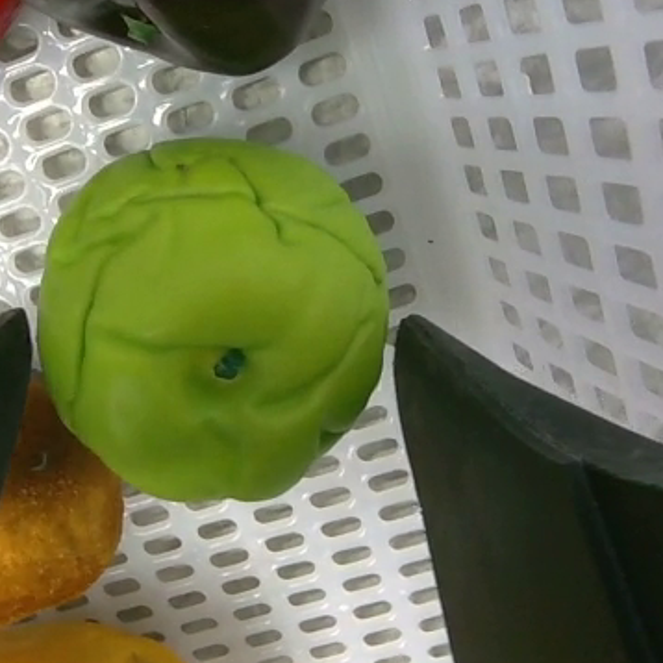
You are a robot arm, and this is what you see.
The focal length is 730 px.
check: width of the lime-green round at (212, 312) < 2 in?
no
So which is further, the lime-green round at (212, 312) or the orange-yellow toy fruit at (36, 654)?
the orange-yellow toy fruit
